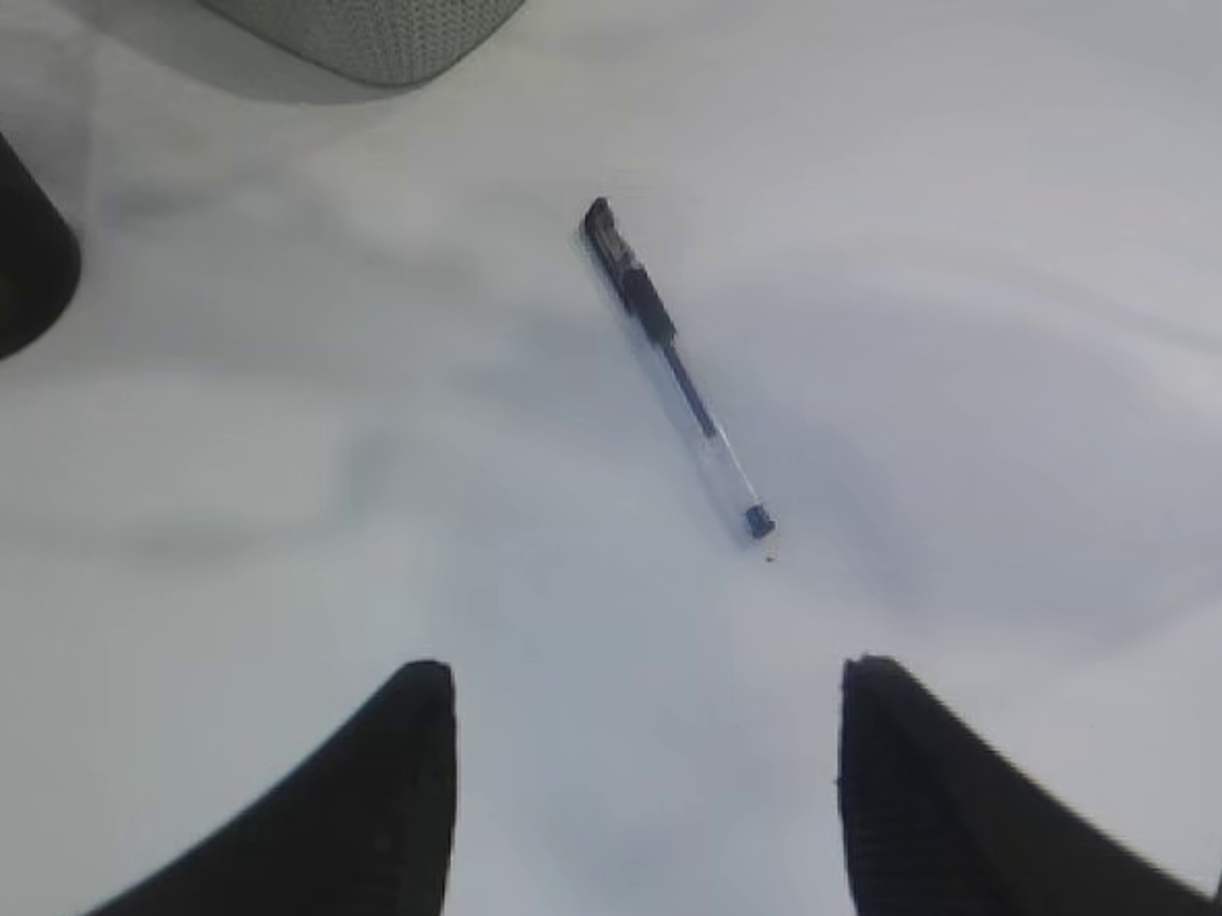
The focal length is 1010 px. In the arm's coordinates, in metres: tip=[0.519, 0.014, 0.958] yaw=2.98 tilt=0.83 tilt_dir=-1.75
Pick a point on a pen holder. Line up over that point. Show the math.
Pen holder: pixel (385, 42)
Where the gripper would land: (627, 875)
Gap right in the picture ~ -0.097 m
Gap up in the picture ~ 0.300 m
Picture right, in the arm's axes = (cos(yaw), sin(yaw)) = (cos(2.98), sin(2.98)) = (-0.987, 0.161)
Picture up, in the arm's axes = (-sin(yaw), cos(yaw)) = (-0.161, -0.987)
Move = gap right * picture right + gap up * picture up = -0.097 * (-0.987, 0.161) + 0.300 * (-0.161, -0.987) = (0.047, -0.312) m
Goal = tip + move = (0.519, 0.014) + (0.047, -0.312) = (0.566, -0.298) m
Length of the move = sqrt(0.047**2 + (-0.312)**2) = 0.316 m
Lined up to begin with (within 0.02 m)? 0.316 >= 0.02, so no
